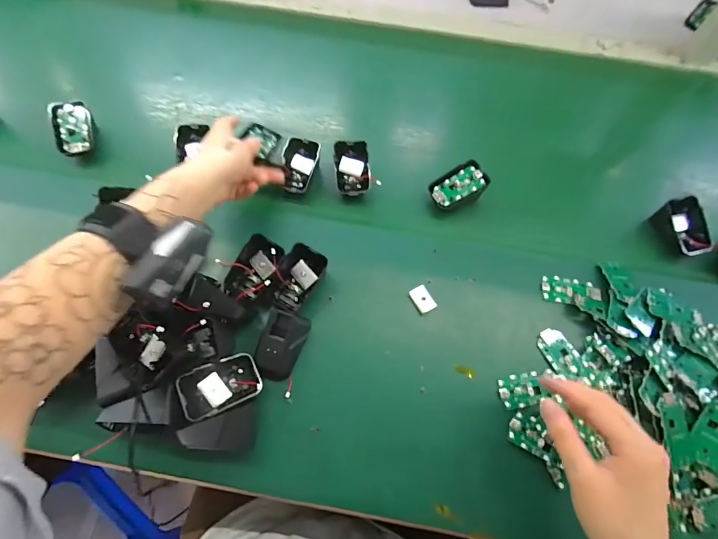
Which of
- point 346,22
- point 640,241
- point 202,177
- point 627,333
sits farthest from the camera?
point 346,22

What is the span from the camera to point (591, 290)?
0.42m

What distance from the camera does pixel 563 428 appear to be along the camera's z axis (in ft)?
0.93

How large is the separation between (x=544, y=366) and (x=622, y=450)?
13.3cm

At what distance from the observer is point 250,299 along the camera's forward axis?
1.334 feet

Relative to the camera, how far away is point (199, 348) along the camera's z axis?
1.269 feet

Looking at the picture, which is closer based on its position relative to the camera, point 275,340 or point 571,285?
point 275,340

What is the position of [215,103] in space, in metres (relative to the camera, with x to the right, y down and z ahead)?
(-0.210, -0.244, 0.555)

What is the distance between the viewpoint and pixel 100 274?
0.876 ft

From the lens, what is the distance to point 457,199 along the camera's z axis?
462 mm

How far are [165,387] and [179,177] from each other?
0.20 metres

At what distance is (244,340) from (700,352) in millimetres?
470

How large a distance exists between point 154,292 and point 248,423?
0.16 metres

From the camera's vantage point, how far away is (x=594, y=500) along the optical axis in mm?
262

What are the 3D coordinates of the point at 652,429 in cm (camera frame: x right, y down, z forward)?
(28.1, 15.4, 35.5)

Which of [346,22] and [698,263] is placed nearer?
[698,263]

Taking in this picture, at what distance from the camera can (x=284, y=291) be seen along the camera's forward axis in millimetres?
414

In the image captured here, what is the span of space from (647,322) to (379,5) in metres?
0.67

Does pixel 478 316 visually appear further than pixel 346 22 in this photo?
No

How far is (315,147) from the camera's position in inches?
18.81

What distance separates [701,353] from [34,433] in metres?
0.67

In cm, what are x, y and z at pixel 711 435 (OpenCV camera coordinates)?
(33.1, 15.6, 34.7)

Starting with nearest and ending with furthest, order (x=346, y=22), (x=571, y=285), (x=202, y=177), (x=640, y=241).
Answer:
(x=202, y=177)
(x=571, y=285)
(x=640, y=241)
(x=346, y=22)
